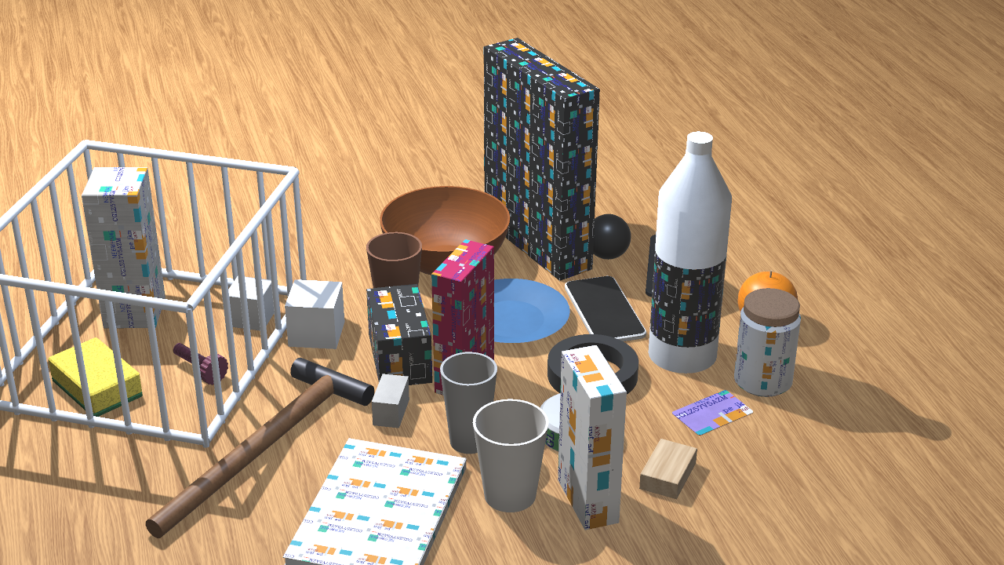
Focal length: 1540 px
The distance between the lens and the phone at pixel x=605, y=308 is 206 centimeters.
The box at pixel x=542, y=154 is at a depth of 207 centimeters.
The camera is separated from the cup at pixel x=510, y=462 by 167 centimeters.
By my estimate, the block at pixel x=314, y=314 is 196 centimeters from the camera.
The Euclidean distance from the box at pixel x=542, y=154 to the cup at pixel x=510, y=462 measures 54 centimeters.
From where the picture was taken, the surface at x=993, y=300 is about 209 centimeters away.
The distance from the camera to the surface at x=487, y=295 comes out to 189 centimeters.
